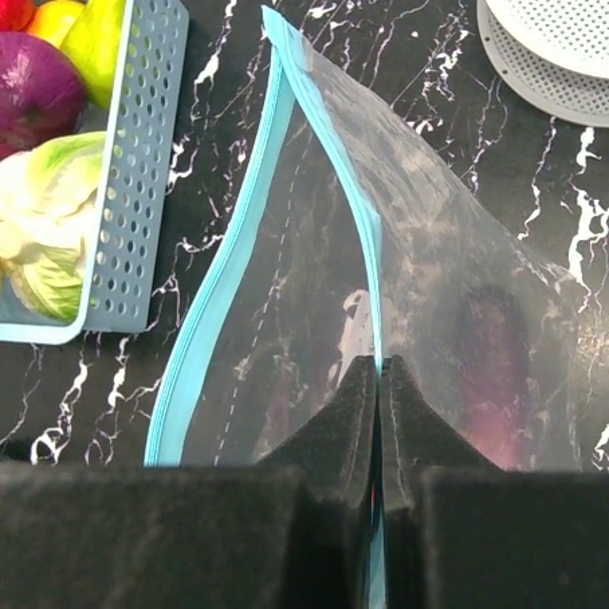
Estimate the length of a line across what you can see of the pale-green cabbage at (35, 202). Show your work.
Actual size ≈ 11.0 cm
Edges: (20, 300), (44, 144)
Size in the image = √((44 − 20)² + (300 − 144)²) = 158 px
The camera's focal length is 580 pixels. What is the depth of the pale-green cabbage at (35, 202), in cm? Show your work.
Depth = focal length × actual size ÷ size in the image = 580 × 11.0 ÷ 158 = 40.4 cm
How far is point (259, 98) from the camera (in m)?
0.457
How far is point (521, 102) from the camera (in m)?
0.415
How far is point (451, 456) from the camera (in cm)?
8.5
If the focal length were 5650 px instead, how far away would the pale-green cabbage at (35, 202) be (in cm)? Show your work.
Depth = focal length × actual size ÷ size in the image = 5650 × 11.0 ÷ 158 = 393.4 cm
